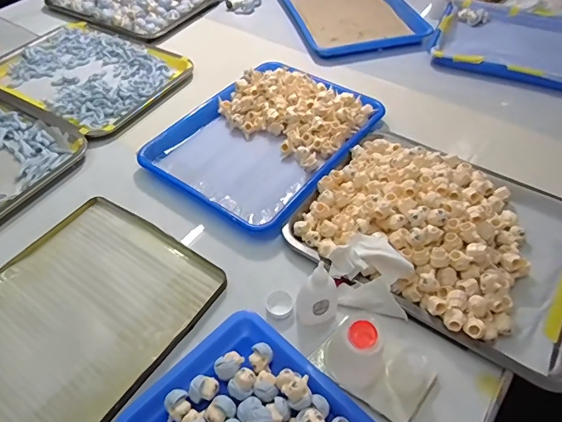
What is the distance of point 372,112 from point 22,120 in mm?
568

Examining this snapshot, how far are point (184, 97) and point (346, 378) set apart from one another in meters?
0.553

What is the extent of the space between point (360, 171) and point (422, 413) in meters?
0.298

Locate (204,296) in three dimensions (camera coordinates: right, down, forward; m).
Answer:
(-0.087, 0.097, 0.460)

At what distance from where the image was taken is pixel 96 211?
0.537 meters

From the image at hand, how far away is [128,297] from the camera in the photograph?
0.457 metres

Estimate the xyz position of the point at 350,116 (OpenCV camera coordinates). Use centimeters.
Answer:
(10.6, -14.6, 64.1)

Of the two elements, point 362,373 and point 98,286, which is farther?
point 98,286

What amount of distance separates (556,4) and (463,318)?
858 mm

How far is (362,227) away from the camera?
487 mm

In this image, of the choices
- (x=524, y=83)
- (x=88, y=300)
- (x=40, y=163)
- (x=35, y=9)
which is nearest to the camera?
(x=88, y=300)

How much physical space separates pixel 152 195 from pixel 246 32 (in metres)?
0.498

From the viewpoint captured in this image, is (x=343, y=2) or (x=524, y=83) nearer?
(x=524, y=83)

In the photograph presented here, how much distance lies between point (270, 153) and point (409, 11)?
50.6cm

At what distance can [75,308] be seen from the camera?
17.72 inches

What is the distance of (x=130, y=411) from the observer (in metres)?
0.364

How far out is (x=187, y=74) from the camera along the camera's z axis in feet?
2.497

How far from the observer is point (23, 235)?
0.519m

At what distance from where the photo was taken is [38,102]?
68.4 centimetres

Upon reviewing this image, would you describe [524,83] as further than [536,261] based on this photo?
Yes

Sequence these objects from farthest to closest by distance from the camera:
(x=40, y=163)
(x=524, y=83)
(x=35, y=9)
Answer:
(x=35, y=9)
(x=524, y=83)
(x=40, y=163)

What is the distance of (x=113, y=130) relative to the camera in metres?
0.650

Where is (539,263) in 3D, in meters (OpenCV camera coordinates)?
(0.306, 0.063, 0.495)
